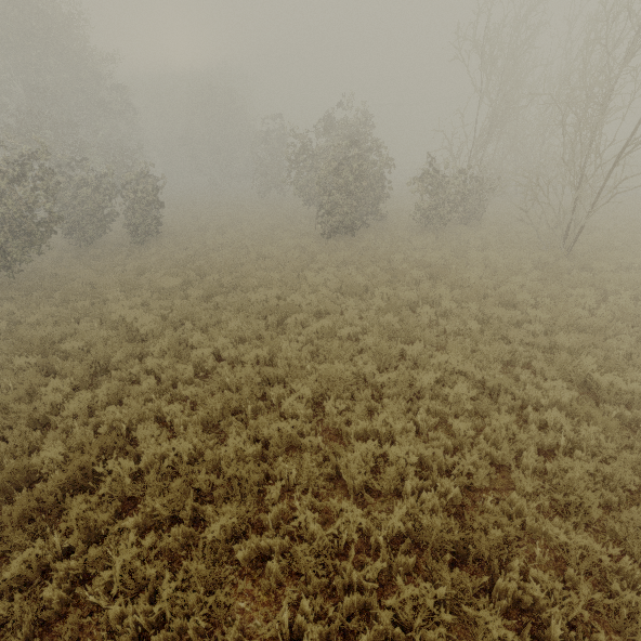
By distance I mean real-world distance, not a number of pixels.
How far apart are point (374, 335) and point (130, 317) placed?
724cm

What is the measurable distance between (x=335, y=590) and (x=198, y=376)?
5603mm

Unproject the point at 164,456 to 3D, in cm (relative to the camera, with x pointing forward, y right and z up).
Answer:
(601, -269, -233)

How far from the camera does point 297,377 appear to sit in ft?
25.5

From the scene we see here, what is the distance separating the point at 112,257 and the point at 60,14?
688 inches

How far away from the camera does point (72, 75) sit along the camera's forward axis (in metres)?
25.1

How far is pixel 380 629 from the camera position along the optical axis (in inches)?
146

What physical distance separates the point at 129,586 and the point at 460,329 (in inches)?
327

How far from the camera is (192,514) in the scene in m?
5.10

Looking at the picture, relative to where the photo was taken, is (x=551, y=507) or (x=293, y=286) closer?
(x=551, y=507)

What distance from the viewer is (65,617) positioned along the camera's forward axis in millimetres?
4171

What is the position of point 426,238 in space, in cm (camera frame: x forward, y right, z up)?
(1786, 548, 426)

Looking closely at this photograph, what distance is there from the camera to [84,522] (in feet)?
15.9

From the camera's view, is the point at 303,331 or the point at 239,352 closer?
the point at 239,352

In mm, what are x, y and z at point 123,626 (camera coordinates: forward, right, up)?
(3866, -2153, -3349)

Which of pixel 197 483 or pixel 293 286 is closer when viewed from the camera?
pixel 197 483

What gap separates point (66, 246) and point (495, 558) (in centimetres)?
2401

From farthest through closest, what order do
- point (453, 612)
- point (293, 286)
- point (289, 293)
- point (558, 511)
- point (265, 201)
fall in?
point (265, 201) > point (293, 286) > point (289, 293) > point (558, 511) > point (453, 612)

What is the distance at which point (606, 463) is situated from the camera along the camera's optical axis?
18.4 ft

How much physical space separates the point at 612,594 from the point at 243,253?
16232 mm

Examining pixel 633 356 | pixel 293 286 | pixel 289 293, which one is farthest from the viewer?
pixel 293 286

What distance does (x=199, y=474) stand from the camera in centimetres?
579

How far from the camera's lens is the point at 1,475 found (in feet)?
17.8
